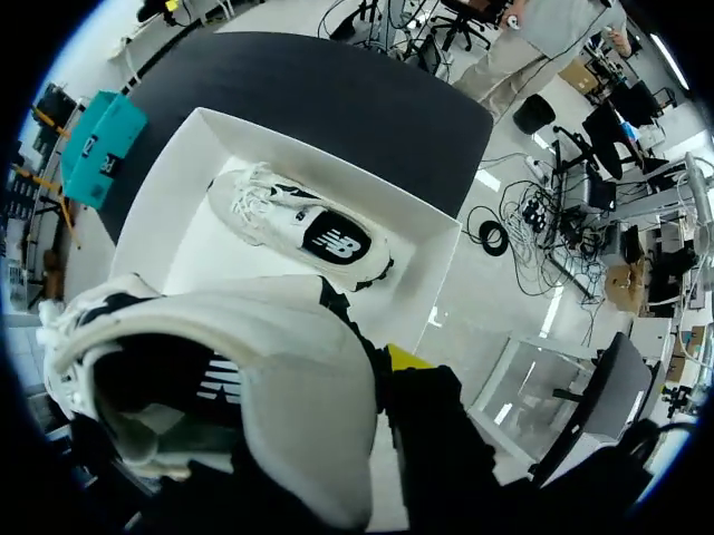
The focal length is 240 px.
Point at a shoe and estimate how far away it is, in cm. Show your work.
Position in the image: (271, 211)
Edges: (284, 254), (317, 194)
Size in the image = √((317 - 284)² + (254 - 194)²) = 68 px
Physical size ≈ 7.7 cm
Distance = focal length · physical size / size in the image = 240 · 7.7 / 68 = 27.2 cm
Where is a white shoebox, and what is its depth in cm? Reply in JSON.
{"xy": [174, 242], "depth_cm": 30.7}
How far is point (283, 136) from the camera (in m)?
0.211
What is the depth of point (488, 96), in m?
1.054
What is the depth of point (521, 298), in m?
1.155
